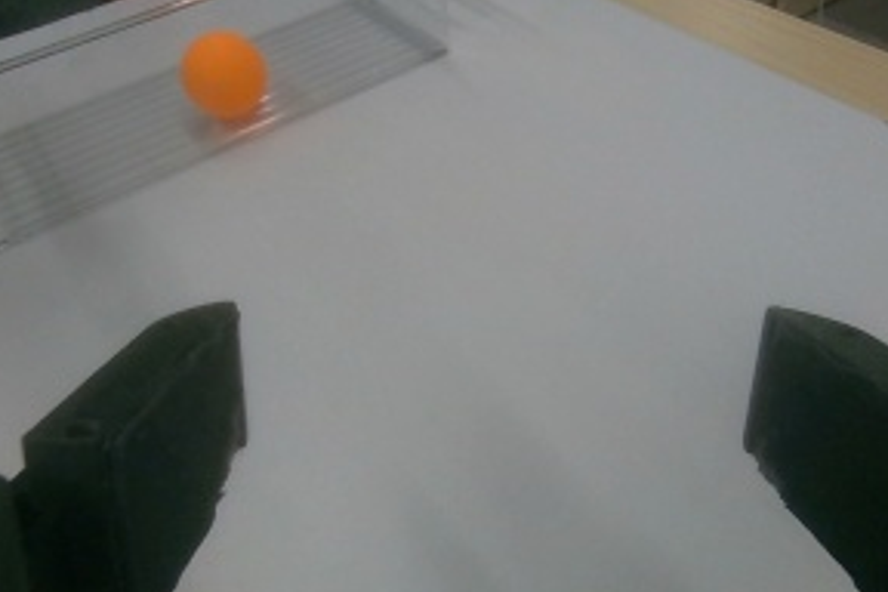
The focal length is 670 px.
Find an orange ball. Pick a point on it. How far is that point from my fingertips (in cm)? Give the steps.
Where the fingertips would meet: at (486, 344), depth ≈ 11.2 cm
Orange ball: at (223, 66), depth ≈ 30.1 cm
Forward = object depth - fingertip depth = 30.1 - 11.2 = 18.9 cm
Right of the fingertips ≈ -10.3 cm
Down from the fingertips ≈ -11.1 cm
Total distance = √(forward² + right² + down²) = √(18.9² + (-10.3)² + (-11.1)²) = 24.2 cm
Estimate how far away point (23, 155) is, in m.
0.273
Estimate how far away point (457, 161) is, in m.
0.308
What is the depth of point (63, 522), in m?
0.064
